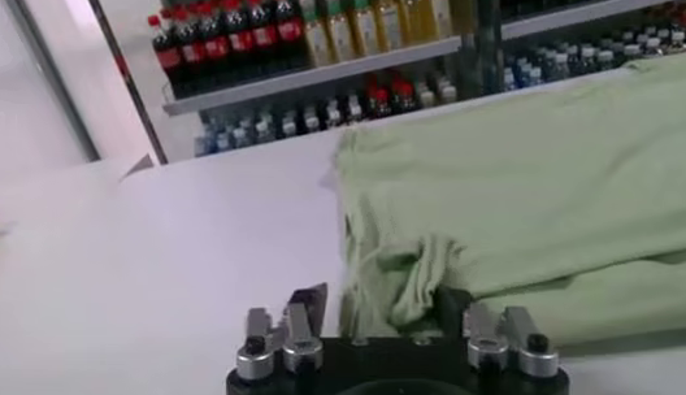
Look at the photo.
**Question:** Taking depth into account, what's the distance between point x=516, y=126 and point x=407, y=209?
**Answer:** 16.2 cm

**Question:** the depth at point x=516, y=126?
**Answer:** 40.4 cm

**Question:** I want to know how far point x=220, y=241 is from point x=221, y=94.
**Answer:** 99.8 cm

